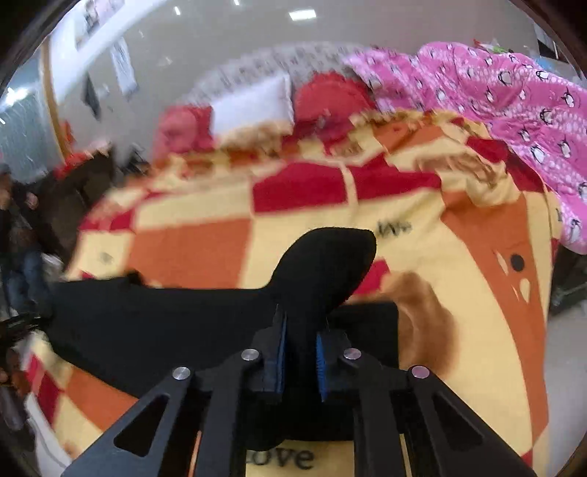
Question: How far is the spot at [470, 370] from the spot at [343, 269]? I need it in mm.
Answer: 133

Question: What distance separates the spot at [438, 338] from the camera? I need it in mm.
Answer: 147

Question: What's the as-the-crow-flies distance from the spot at [438, 338] to the spot at [189, 261]? I need it in mm.
Answer: 288

Question: I want to know how far the spot at [343, 269] is from the camera. I need it in mm.
Answer: 122

Question: Are the camera and the spot at [396, 271] separated by more than 100 mm?
Answer: Yes.

Question: If you measured from the camera, would the spot at [470, 370] or the spot at [306, 180] be closer?
Answer: spot at [470, 370]

Question: What's the range from the camera to the spot at [189, 261]? I need it in mm.
Answer: 270

Question: distance from camera to the spot at [466, 320]? I need it in mm.
Answer: 144

